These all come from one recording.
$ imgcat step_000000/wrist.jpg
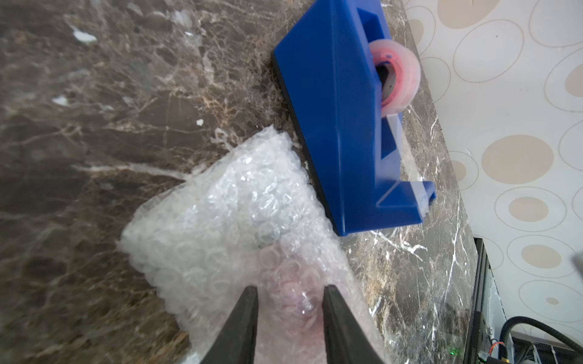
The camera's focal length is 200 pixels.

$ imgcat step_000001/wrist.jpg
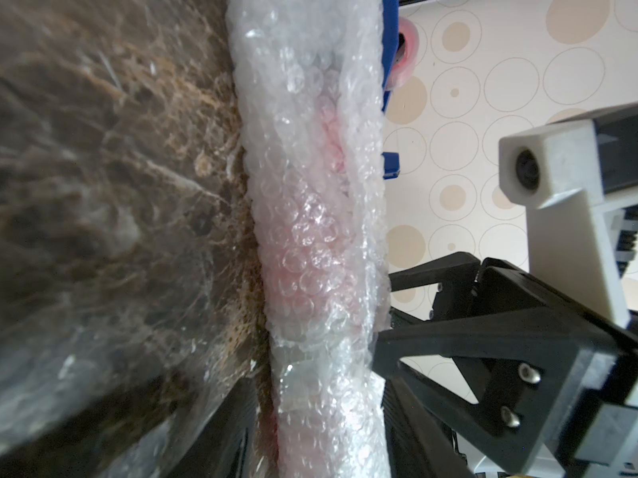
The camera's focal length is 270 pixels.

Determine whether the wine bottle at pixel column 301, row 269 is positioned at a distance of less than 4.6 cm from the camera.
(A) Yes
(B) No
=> (B)
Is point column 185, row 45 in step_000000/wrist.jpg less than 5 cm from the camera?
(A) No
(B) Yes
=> (A)
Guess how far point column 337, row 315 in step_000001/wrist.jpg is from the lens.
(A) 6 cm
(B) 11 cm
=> (B)
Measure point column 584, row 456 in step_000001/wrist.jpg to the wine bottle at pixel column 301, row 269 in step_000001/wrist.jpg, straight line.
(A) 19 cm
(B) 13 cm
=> (B)
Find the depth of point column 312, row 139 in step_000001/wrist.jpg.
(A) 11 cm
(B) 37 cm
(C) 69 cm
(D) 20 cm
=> (A)
